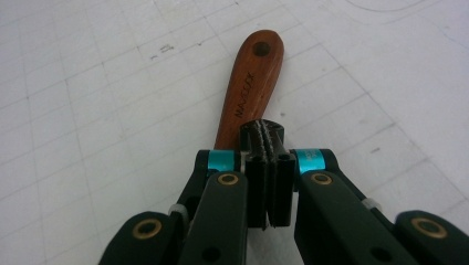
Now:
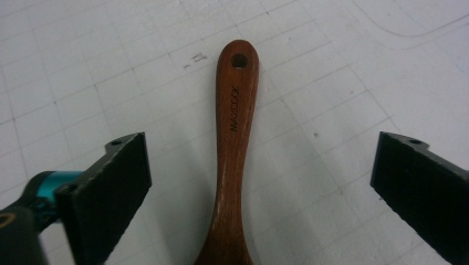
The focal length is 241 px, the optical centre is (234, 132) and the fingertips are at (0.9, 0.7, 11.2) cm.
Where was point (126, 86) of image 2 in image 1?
[94, 79]
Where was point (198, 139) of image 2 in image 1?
[157, 125]
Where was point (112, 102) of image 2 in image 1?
[79, 94]
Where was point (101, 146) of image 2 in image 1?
[62, 135]
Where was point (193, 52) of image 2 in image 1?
[161, 44]
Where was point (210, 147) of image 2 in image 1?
[170, 132]
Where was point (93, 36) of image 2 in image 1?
[71, 38]
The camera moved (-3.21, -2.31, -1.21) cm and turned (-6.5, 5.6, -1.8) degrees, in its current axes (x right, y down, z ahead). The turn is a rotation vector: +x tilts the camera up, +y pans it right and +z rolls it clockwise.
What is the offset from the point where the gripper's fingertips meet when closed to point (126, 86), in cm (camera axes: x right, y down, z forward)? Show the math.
Same point in image 1: (94, 79)
Lens distortion: small
Without the rotation = (94, 79) rotated by (6.5, -5.6, 1.8) degrees = (57, 40)
Disparity in x = 57 - 126 = -69 px
Pixels from centre = 57 - 234 = -177 px
Depth = (focal length * move right - pixels from centre * move ahead) / disparity = (241 * (-3.21) - (-177) * (-1.21)) / (-69) = (-773.61 - 214.17) / (-69) = -987.78 / (-69) = 14.3 cm
Right of the camera = (x - centre x) * depth / focal length = (126 - 234) * 14.3 / 241 = -6.4 cm
Down from the camera = (y - centre y) * depth / focal length = (86 - 132) * 14.3 / 241 = -2.7 cm
Offset = (right, down, depth) - fingertips = (-6.4, -2.7, 14.3) - (0.9, 0.7, 11.2) = (-7.3, -3.4, 3.1) cm
If I closed now, would that point be between the fingertips? no
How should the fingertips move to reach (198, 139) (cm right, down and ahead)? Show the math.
Same point in image 1: (157, 125)
Lens distortion: small
Without the rotation = (157, 125) rotated by (6.5, -5.6, 1.8) degrees = (130, 94)
Disparity in x = 130 - 198 = -68 px
Pixels from centre = 130 - 234 = -104 px
Depth = (focal length * move right - pixels from centre * move ahead) / disparity = (241 * (-3.21) - (-104) * (-1.21)) / (-68) = (-773.61 - 125.84) / (-68) = -899.45 / (-68) = 13.2 cm
Right of the camera = (x - centre x) * depth / focal length = (198 - 234) * 13.2 / 241 = -2.0 cm
Down from the camera = (y - centre y) * depth / focal length = (139 - 132) * 13.2 / 241 = 0.4 cm
Offset = (right, down, depth) - fingertips = (-2.0, 0.4, 13.2) - (0.9, 0.7, 11.2) = (-2.9, -0.3, 2.0) cm
If I closed now, would that point be between the fingertips? no
